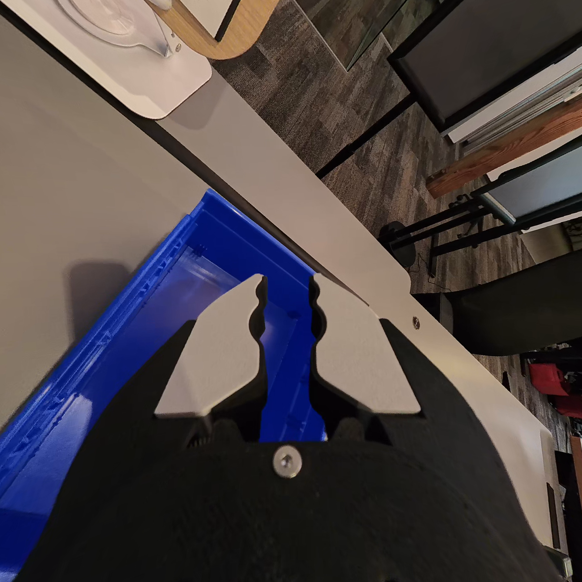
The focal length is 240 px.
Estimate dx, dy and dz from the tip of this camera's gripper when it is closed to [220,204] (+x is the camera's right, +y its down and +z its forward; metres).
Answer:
(-0.063, -0.073, 0.078)

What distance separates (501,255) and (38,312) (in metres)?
5.02

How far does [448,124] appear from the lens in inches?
25.11

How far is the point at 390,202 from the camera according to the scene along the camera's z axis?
6.803ft

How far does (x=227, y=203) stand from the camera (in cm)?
22.5

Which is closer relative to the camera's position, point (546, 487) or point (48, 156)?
point (48, 156)

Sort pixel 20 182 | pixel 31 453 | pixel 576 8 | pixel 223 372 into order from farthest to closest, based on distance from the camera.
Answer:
pixel 576 8 > pixel 20 182 > pixel 31 453 > pixel 223 372

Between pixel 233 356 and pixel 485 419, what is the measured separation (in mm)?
985

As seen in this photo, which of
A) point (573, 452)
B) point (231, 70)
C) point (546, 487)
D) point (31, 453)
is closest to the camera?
point (31, 453)

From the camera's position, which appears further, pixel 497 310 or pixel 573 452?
pixel 573 452

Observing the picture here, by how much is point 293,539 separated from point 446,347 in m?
0.81

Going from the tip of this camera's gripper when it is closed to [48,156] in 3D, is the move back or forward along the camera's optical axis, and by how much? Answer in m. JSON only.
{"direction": "forward", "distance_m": 0.091}

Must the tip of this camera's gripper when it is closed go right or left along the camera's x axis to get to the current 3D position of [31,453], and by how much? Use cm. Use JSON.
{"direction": "left", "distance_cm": 19.2}

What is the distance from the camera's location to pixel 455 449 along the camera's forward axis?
0.06m

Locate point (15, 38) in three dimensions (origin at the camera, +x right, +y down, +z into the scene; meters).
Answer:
(-0.270, -0.248, 0.239)

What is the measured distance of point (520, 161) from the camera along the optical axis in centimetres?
322.1

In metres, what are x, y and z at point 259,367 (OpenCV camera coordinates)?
(-0.010, 0.024, 0.076)

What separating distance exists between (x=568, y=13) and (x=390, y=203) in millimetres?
1695

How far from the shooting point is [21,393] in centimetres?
19.7

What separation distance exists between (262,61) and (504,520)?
2.08m

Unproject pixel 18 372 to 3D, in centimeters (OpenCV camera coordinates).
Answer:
(-22.2, 6.7, 19.8)

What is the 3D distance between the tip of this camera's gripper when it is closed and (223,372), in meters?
0.08

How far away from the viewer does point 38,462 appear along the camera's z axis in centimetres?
19.4

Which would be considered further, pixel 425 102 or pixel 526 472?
pixel 526 472

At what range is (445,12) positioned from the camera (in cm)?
45.8

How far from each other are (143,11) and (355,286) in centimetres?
49.5

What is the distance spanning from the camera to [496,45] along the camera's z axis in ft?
1.60
